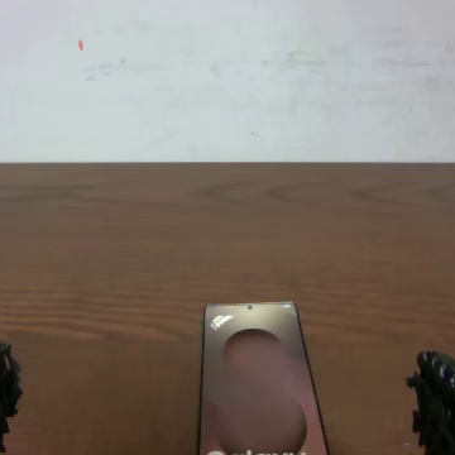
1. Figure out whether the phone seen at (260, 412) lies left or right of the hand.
The phone seen at (260, 412)? right.
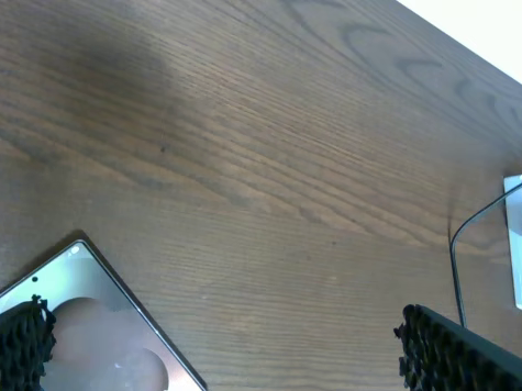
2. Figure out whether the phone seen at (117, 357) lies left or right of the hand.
The phone seen at (117, 357)? left.
